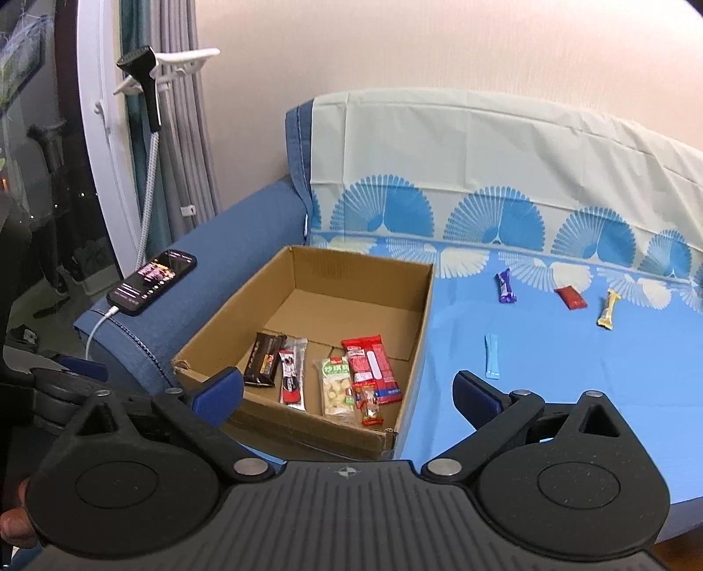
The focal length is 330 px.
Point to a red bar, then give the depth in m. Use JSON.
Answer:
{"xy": [570, 298], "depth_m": 0.616}

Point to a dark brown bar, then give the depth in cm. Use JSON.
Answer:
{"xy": [264, 360], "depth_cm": 46.8}

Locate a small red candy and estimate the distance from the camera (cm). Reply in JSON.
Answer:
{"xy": [369, 406], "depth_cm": 39.5}

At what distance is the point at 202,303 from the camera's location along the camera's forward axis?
470 millimetres

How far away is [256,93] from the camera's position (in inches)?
35.53

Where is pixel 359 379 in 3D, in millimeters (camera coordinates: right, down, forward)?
(14, 117, 439)

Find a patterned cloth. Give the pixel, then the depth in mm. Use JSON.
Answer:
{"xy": [483, 176], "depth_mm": 712}

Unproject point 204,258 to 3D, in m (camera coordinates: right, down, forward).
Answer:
(-0.248, -0.062, 0.524)

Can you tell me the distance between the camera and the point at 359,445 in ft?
0.98

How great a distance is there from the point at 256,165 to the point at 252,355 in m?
0.81

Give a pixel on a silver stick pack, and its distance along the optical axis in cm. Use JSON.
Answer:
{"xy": [301, 353], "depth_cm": 49.5}

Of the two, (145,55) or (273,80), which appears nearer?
(145,55)

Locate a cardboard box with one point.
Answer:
[422, 325]

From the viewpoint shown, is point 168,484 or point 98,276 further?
point 98,276

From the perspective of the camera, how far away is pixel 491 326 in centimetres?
57.8

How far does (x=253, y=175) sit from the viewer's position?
1077 millimetres

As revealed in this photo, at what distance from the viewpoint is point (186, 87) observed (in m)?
0.84

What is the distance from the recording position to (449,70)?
0.72 meters

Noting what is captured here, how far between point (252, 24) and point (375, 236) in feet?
2.69

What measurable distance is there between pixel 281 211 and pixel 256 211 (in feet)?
0.22

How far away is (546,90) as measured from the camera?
2.140ft

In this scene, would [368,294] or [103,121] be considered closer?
[368,294]

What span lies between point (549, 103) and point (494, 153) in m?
0.22
